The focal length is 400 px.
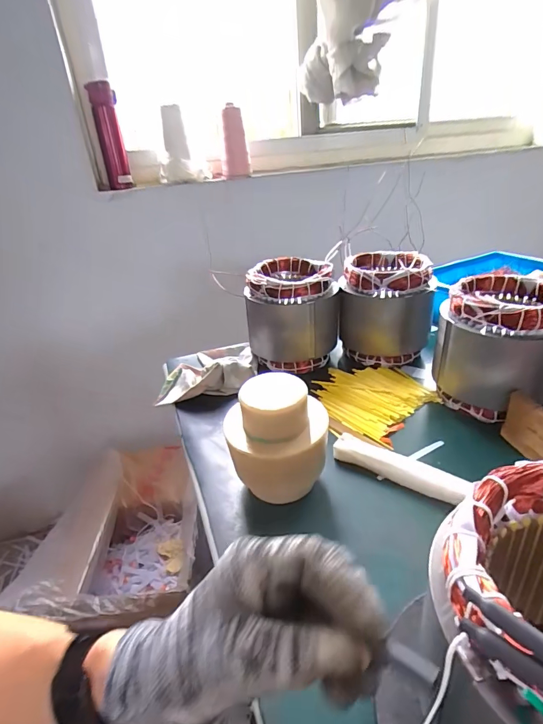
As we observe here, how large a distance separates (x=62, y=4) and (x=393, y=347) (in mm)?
925

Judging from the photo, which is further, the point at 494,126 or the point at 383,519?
the point at 494,126

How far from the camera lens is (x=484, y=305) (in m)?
0.48

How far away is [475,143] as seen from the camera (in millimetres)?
1268

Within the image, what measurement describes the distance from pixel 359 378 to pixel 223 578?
0.47 meters

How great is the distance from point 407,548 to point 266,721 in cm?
22.2

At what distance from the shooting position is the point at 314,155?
3.700 ft

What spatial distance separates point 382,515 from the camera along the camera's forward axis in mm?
461

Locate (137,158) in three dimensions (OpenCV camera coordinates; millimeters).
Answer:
(-325, -496, 973)

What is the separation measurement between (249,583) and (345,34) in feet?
3.94

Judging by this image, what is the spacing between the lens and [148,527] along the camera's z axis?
105.2cm

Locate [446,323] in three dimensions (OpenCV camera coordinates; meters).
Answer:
(0.232, -0.052, 0.532)

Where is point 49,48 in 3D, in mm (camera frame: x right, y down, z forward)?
(-463, -654, 834)

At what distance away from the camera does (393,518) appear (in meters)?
0.46

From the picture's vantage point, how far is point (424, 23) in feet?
3.93

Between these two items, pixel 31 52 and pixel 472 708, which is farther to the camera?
pixel 31 52

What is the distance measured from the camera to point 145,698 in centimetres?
19.3

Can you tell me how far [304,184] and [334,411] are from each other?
0.79 meters

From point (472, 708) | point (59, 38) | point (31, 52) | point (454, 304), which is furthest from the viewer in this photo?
point (31, 52)

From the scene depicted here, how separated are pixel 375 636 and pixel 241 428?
265 millimetres

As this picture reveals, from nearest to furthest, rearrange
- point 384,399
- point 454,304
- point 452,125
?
point 454,304 → point 384,399 → point 452,125

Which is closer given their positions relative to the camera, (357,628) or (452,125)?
(357,628)

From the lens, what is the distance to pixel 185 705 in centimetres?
18.4
